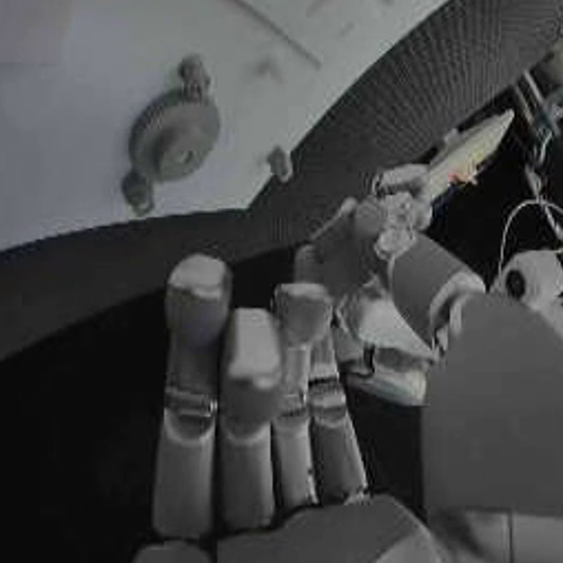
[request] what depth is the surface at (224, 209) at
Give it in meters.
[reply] 0.330 meters
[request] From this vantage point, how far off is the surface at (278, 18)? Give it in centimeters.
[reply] 15.2 centimeters
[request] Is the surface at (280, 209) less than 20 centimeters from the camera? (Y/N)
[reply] N
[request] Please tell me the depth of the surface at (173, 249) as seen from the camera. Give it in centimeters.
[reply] 32.5 centimeters
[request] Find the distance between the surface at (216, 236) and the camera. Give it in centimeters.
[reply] 37.0 centimeters
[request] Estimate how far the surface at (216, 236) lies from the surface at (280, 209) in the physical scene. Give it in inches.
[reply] 4.1 inches
